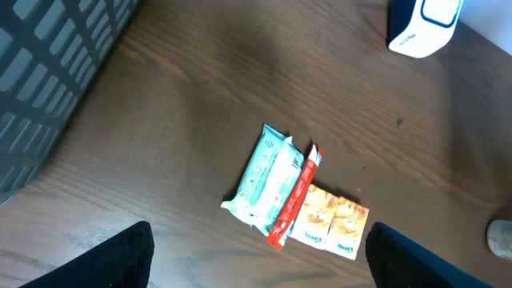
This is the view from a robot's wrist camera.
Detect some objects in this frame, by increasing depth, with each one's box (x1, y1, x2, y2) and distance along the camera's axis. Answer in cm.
- gray plastic basket: [0, 0, 138, 203], 16.7 cm
- red stick packet: [267, 144, 324, 250], 32.2 cm
- light blue tissue packet: [221, 125, 304, 236], 33.8 cm
- white and black device: [388, 0, 463, 58], 40.4 cm

